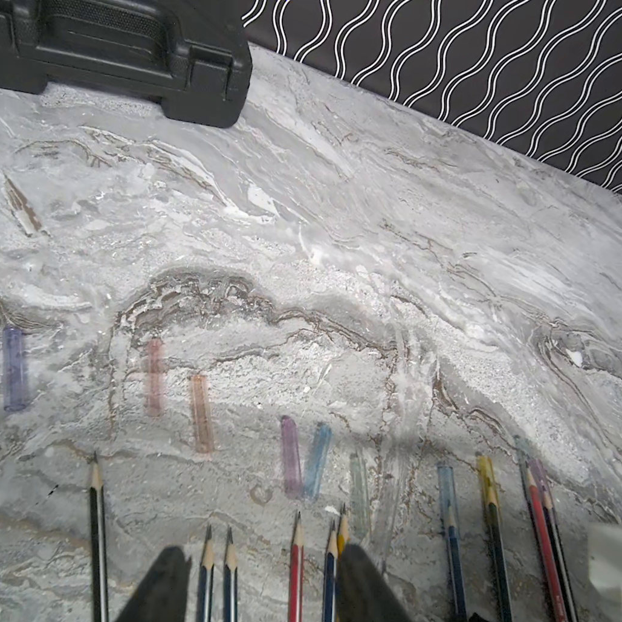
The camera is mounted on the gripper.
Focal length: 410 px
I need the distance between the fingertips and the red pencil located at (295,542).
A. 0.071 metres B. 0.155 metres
B. 0.155 metres
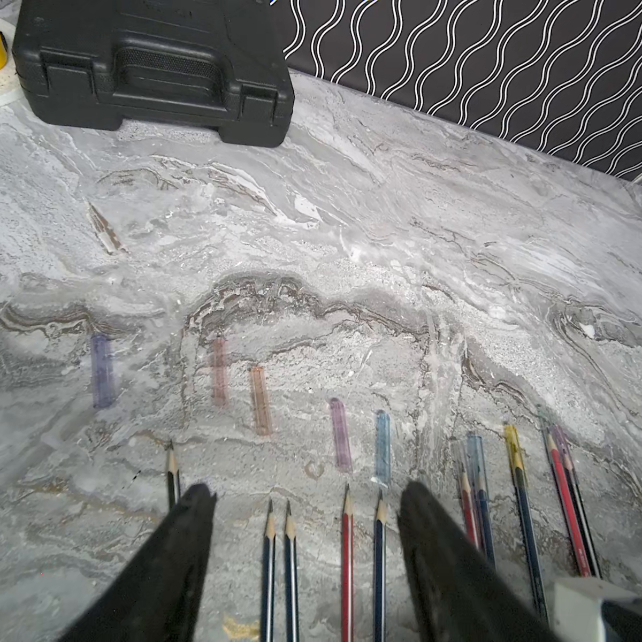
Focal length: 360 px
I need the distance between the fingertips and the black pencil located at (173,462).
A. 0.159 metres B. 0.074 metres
A. 0.159 metres
